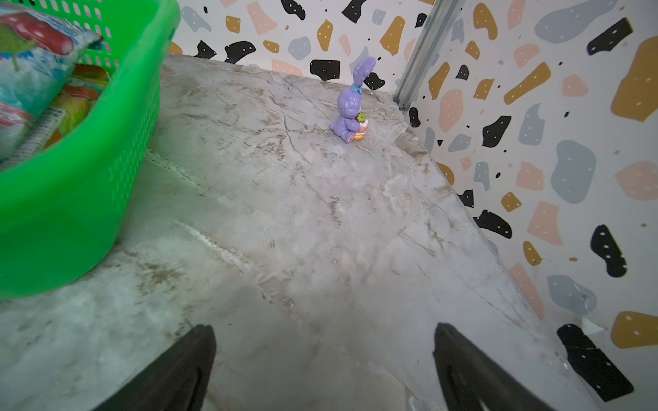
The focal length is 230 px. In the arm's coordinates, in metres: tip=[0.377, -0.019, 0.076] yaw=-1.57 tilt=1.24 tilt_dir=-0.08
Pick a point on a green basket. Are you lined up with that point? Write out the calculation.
Green basket: at (65, 194)
Where the gripper would land if it went straight down: (302, 369)
Offset right in the image ~ -0.097 m
Offset up in the image ~ 0.025 m
Image right, in the arm's axes = (cos(yaw), sin(yaw)) = (cos(-1.57), sin(-1.57)) = (0.001, -1.000)
Image up, in the arm's axes = (-sin(yaw), cos(yaw)) = (1.000, 0.001)
Move = offset right * image right + offset up * image up = -0.097 * (0.001, -1.000) + 0.025 * (1.000, 0.001) = (0.025, 0.097) m
New position = tip + move = (0.377, -0.019) + (0.025, 0.097) = (0.402, 0.078) m
Distance to move = sqrt(0.025**2 + 0.097**2) = 0.100 m
Lined up (within 0.02 m)? 0.100 >= 0.02, so no
